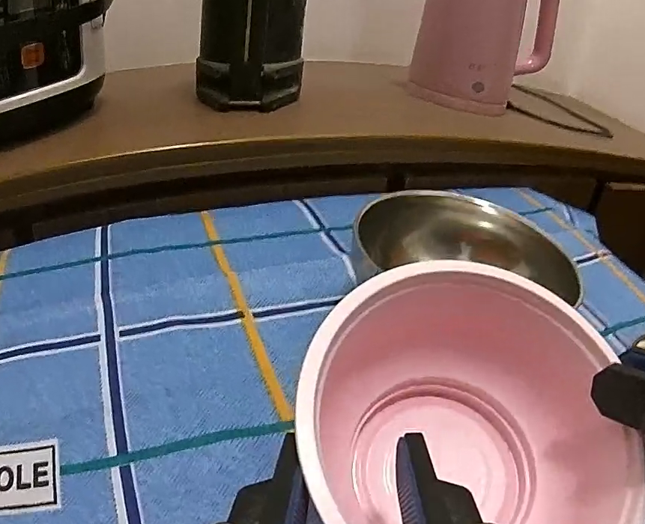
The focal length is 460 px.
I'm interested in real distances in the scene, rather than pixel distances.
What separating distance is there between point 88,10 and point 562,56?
0.979m

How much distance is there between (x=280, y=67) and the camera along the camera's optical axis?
0.431m

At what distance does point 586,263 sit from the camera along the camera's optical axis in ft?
1.176

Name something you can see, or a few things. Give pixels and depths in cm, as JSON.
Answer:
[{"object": "large pink plastic bowl", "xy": [484, 412], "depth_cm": 16.9}, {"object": "wooden sideboard", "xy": [165, 150], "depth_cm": 34.8}, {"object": "blue checked tablecloth", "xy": [165, 352], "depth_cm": 23.0}, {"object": "pink electric kettle", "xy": [480, 27], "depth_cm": 50.8}]

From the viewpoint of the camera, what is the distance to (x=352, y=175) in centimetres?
43.0

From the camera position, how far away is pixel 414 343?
0.539 ft

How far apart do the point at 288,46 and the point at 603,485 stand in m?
0.449

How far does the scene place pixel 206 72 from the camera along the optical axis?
17.21 inches

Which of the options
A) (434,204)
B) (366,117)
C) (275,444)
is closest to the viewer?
(275,444)

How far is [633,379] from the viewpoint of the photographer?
11.5 centimetres

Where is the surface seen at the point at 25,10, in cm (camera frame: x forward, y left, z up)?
(29.7, 25.8, 22.9)

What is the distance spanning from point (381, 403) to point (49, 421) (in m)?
0.158

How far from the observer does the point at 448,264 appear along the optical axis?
0.514 ft

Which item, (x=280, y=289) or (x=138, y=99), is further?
(x=138, y=99)

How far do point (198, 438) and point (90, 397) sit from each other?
0.062 meters

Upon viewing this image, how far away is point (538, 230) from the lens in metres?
0.267

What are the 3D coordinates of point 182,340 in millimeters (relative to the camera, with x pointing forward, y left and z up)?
(238, 76, -41)

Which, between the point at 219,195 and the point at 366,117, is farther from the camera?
the point at 366,117
